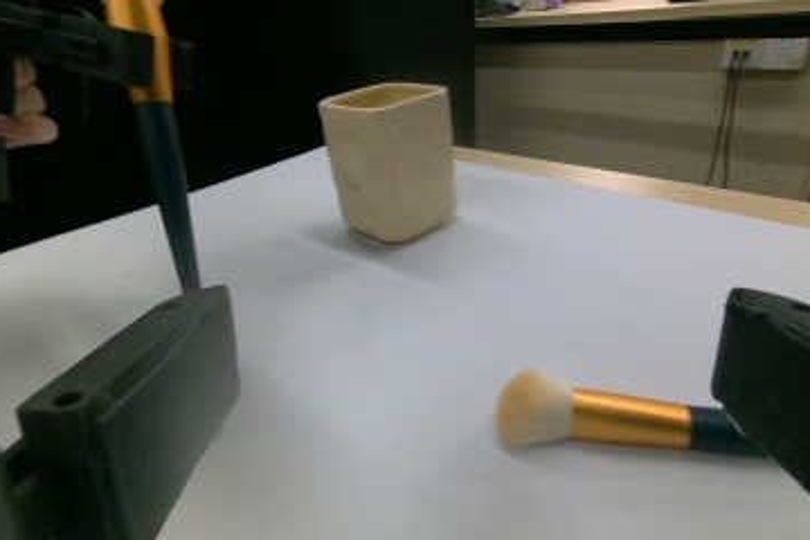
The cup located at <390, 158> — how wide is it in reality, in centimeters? Maybe 10cm.
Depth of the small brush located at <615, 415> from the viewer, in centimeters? 20cm from the camera.
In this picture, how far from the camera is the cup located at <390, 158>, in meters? The camera is 0.35m from the cup located at <390, 158>.
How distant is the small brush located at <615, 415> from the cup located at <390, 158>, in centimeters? About 23cm apart.
